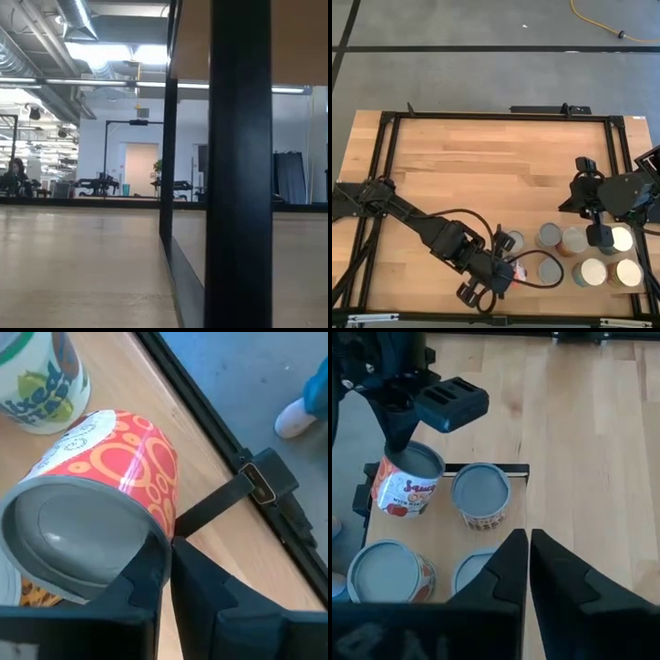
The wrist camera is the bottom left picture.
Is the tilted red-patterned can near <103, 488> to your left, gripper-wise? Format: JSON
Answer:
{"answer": true}
